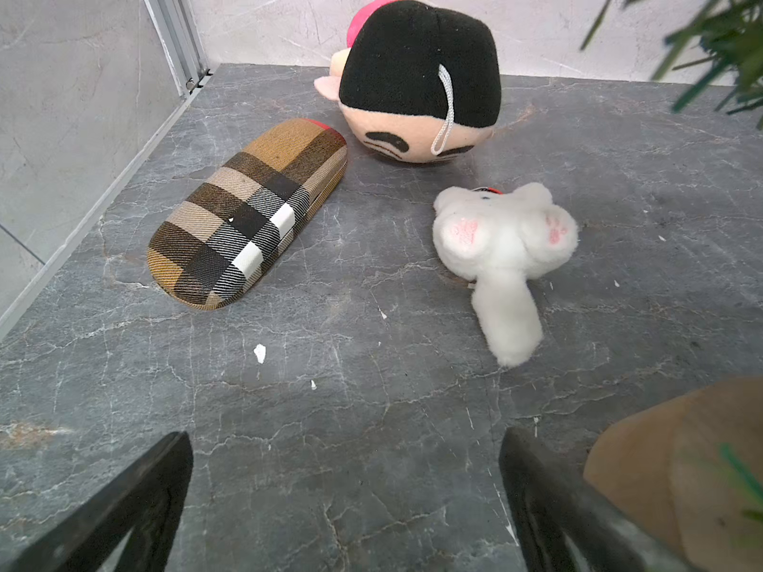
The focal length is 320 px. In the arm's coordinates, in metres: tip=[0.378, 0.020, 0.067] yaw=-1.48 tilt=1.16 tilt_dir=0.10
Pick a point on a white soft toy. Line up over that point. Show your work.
White soft toy: pixel (504, 239)
Spot straight below the gripper: (349, 486)
Offset right in the image ≈ 0.082 m
Offset up in the image ≈ 0.097 m
Image right, in the arm's axes = (cos(yaw), sin(yaw)) = (cos(-1.48), sin(-1.48)) = (0.091, -0.996)
Image up, in the arm's axes = (-sin(yaw), cos(yaw)) = (0.996, 0.091)
Move = offset right * image right + offset up * image up = 0.082 * (0.091, -0.996) + 0.097 * (0.996, 0.091) = (0.104, -0.073) m
Target = tip + move = (0.378, 0.020) + (0.104, -0.073) = (0.482, -0.053) m
Length of the move = sqrt(0.104^2 + (-0.073)^2) = 0.127 m
Already lined up (within 0.02 m)? 0.127 >= 0.02, so no
